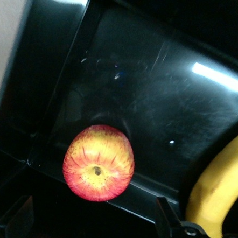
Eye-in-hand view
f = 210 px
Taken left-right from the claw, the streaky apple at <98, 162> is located 0.003 m to the right.
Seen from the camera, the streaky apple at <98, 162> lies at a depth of 0.187 m.
